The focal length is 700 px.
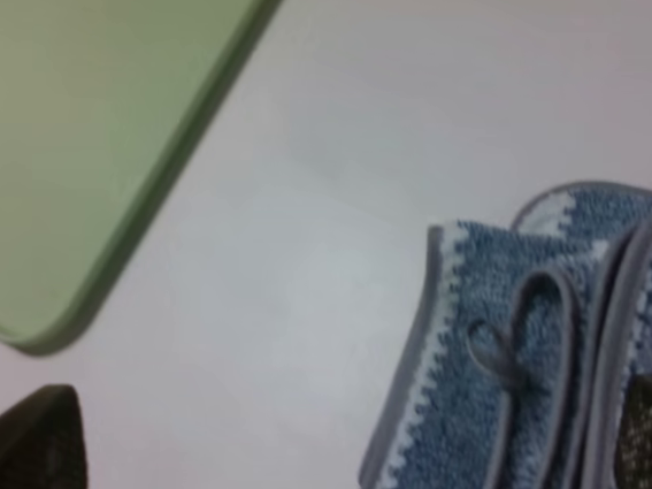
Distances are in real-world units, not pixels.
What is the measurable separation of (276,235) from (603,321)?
0.563ft

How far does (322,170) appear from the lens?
0.354 meters

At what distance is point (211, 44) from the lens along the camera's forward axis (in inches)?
16.04

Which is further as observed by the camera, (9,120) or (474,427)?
(9,120)

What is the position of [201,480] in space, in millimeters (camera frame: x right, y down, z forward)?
(-55, 105, 313)

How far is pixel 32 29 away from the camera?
46.3 cm

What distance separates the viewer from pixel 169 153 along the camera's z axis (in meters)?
0.389

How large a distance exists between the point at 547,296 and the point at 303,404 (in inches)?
4.84

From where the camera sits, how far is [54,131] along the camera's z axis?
0.422m

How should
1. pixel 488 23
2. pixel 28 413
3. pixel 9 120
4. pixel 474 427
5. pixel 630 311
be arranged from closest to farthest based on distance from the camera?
pixel 28 413, pixel 630 311, pixel 474 427, pixel 488 23, pixel 9 120

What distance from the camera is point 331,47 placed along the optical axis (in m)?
0.382

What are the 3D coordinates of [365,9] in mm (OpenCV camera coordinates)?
(21, -128, 385)

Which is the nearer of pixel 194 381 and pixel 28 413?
pixel 28 413

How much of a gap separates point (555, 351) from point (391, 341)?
0.280 ft

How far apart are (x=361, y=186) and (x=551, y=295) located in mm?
126

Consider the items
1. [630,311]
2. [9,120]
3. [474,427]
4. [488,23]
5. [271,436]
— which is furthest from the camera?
[9,120]

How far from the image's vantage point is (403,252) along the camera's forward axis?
320mm

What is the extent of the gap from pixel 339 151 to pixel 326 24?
82 millimetres

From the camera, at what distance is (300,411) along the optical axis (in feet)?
1.017

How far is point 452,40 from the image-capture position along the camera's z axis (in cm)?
35.7

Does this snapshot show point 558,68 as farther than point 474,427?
Yes

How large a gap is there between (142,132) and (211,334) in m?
0.131

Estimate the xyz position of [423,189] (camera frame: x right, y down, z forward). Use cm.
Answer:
(4.6, -2.6, 33.0)
